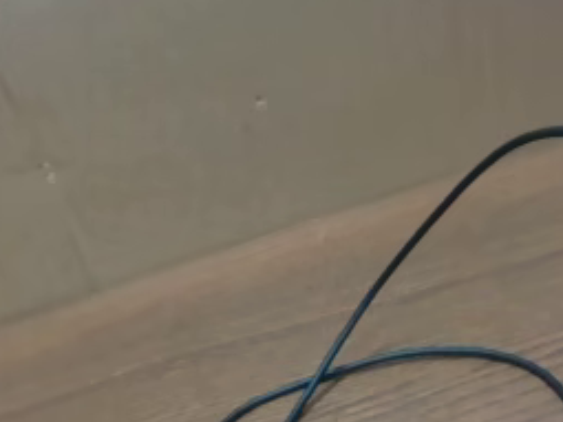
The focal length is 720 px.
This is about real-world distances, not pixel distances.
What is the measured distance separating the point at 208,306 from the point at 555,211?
0.26 m

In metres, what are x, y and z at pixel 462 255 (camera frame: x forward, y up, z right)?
(0.505, -0.031, 0.124)

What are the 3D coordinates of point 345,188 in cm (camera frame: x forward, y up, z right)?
(63.2, 1.8, 5.4)

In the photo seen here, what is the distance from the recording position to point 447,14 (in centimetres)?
59.0

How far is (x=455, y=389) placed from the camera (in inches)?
15.10

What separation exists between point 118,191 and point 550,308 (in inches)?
14.39

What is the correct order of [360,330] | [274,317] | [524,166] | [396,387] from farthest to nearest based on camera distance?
[524,166] > [274,317] > [360,330] > [396,387]

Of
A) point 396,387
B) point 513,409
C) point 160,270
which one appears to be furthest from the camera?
point 160,270

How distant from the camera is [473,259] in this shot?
0.50 m

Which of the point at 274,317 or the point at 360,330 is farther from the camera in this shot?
the point at 274,317

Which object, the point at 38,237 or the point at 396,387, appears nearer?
the point at 396,387

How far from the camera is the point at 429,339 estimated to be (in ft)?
1.42

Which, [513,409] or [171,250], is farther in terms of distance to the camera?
[171,250]

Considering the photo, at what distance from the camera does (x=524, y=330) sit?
1.350 feet

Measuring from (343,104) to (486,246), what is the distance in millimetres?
177

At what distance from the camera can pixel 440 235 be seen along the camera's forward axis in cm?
54.1

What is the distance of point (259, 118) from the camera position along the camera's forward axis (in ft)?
1.99

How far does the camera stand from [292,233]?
625 mm

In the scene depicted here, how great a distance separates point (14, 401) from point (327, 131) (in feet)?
1.09

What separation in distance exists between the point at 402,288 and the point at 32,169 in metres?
0.33

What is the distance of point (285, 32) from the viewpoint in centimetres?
58.7

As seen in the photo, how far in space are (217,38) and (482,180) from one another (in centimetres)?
24.4

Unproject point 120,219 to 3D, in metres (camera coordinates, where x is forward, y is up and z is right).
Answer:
(0.630, -0.008, -0.144)
